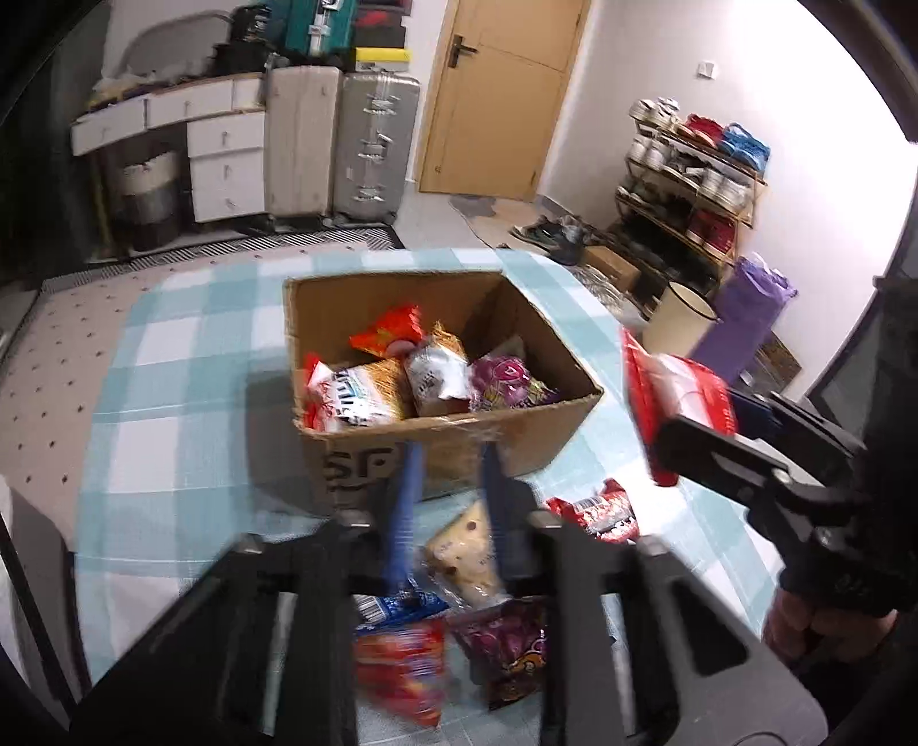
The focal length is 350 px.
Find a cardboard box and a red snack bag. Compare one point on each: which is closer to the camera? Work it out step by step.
Cardboard box: pixel (601, 257), depth ≈ 144.9 cm
Red snack bag: pixel (396, 333), depth ≈ 30.0 cm
Comparison: 30.0 < 144.9
Closer: red snack bag
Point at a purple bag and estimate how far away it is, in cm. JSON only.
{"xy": [750, 301], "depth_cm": 97.0}
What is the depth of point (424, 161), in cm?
193.5
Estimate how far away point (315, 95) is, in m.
1.046
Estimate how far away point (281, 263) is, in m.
0.451
